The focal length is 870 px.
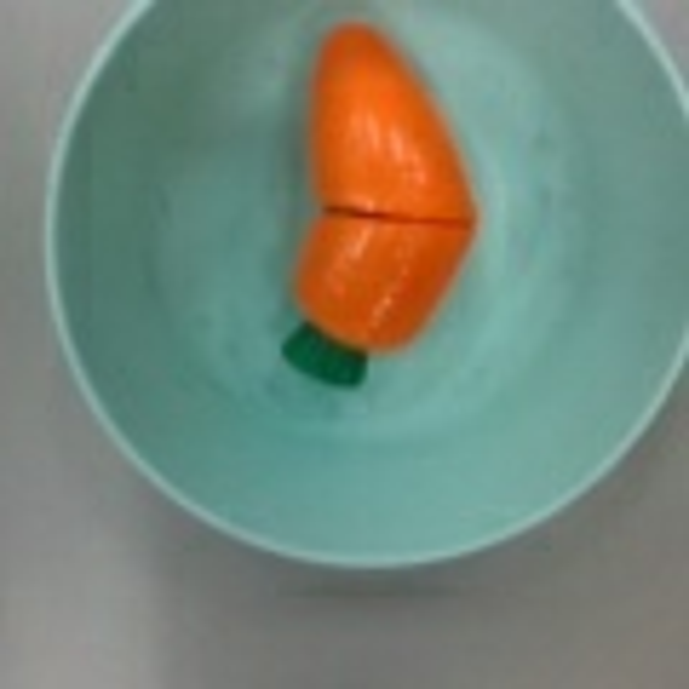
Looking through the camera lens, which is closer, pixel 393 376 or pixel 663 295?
pixel 663 295

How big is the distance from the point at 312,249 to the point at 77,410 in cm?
8.2

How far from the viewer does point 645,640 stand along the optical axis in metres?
0.250

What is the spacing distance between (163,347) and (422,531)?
7.2cm

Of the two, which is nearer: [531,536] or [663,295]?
[663,295]

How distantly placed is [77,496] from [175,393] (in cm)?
5.5

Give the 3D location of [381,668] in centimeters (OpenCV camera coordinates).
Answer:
(0.3, 8.5, 24.9)

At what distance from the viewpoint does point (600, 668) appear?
251mm

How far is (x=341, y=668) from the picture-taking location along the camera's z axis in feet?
0.817

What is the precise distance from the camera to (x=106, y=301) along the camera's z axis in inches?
7.20

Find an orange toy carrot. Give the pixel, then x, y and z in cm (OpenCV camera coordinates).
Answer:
(387, 215), at (0.3, -3.2, 17.9)

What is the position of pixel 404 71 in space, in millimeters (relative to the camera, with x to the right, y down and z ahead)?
(7, -63, 185)

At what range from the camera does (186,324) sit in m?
0.208

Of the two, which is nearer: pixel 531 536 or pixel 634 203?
pixel 634 203

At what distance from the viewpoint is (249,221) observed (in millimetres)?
212

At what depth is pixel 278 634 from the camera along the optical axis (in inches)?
9.68

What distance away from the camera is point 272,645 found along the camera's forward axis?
9.71 inches

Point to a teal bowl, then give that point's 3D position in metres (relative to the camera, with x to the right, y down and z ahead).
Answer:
(577, 358), at (0.047, -0.003, 0.200)

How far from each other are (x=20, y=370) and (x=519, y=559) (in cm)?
14.2
